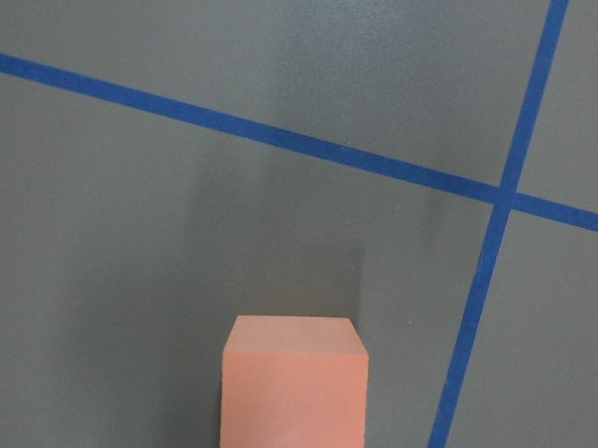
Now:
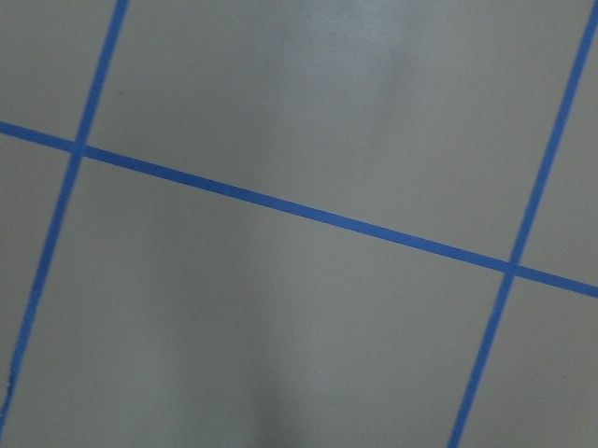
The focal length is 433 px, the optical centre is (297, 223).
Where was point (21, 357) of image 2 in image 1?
out of view
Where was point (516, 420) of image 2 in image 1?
[467, 421]
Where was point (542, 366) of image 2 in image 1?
[508, 332]
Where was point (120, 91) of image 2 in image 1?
out of view
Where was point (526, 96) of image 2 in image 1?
out of view
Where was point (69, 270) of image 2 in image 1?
out of view
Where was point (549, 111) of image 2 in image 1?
out of view
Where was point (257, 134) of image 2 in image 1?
out of view
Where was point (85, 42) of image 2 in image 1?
out of view
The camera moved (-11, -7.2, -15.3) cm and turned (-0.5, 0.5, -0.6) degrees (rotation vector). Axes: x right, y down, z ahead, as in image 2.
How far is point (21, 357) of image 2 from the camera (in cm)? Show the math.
In image 1: out of view, so can't triangulate
Depth ≈ 38.5 cm
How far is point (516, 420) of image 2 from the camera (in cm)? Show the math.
In image 1: (467, 421)
Lens distortion: small
Without the rotation = (467, 421) rotated by (0.5, -0.5, 0.6) degrees = (460, 418)
Disparity in x = 460 - 516 = -56 px
Pixels from centre = 460 - 297 = 163 px
Depth = (focal length * move right - pixels from centre * move ahead) / disparity = (433 * (-11) - 163 * (-15.3)) / (-56) = (-4763 - (-2493.9)) / (-56) = -2269.1 / (-56) = 40.5 cm
